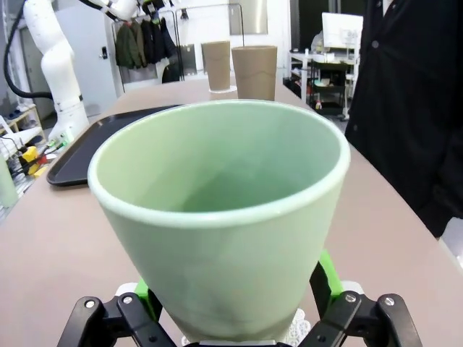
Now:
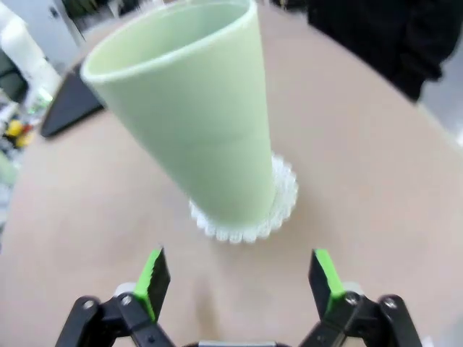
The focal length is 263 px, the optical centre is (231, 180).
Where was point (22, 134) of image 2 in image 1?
[35, 164]
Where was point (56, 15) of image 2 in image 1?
[105, 57]
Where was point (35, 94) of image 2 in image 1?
[60, 129]
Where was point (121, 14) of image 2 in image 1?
[164, 78]
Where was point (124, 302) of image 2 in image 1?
on the gripper
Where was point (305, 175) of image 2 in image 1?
hidden
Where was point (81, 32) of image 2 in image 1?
[123, 83]
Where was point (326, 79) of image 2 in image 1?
[362, 215]
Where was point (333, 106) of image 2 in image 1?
[366, 250]
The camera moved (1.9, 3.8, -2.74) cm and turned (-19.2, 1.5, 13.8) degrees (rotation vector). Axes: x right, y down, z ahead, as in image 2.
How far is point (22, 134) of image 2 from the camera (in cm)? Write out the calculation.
Match in image 1: (35, 164)
Lens distortion: too large to triangulate
Depth: about 73.4 cm
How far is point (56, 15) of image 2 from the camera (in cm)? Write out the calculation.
Match in image 1: (105, 57)
Lens distortion: too large to triangulate
Depth: about 271.4 cm
